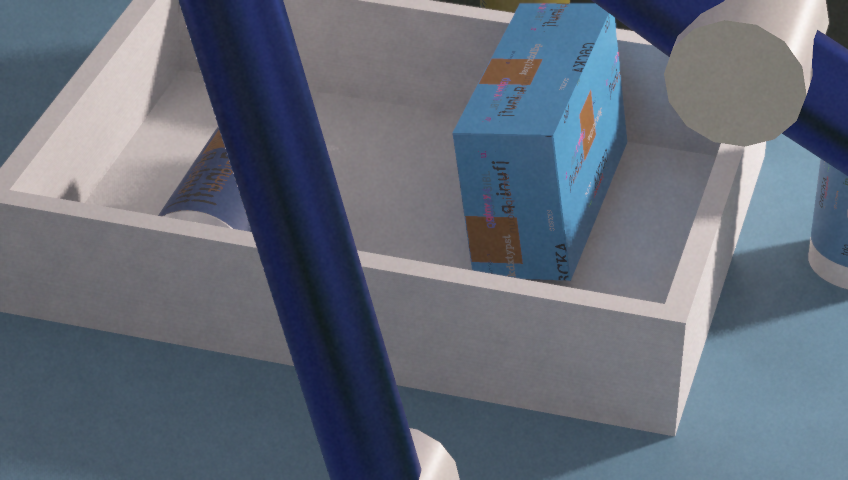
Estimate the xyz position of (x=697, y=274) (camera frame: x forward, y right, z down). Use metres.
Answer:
(1.382, 0.147, 0.019)

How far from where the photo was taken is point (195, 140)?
1.623 m

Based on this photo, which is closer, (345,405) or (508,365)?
(345,405)

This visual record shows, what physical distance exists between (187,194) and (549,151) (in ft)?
0.674

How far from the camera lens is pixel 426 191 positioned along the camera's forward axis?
1.579 m

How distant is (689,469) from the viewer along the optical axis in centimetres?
136.3

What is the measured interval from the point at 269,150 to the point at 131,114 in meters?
0.592

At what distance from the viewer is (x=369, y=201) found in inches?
61.73

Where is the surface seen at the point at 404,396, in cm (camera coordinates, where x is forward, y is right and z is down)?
(141.0, -1.1, 8.6)

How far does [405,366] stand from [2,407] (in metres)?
0.220

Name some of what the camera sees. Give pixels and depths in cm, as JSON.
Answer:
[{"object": "box", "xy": [541, 141], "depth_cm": 143.9}]

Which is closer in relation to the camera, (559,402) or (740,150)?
(559,402)

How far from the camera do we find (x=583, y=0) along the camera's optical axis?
2.048m

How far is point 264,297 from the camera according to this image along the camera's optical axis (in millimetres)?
1411

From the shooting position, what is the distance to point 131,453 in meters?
1.364

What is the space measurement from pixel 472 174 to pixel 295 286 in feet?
1.331

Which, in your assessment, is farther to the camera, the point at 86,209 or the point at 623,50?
the point at 623,50

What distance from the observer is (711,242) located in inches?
55.45
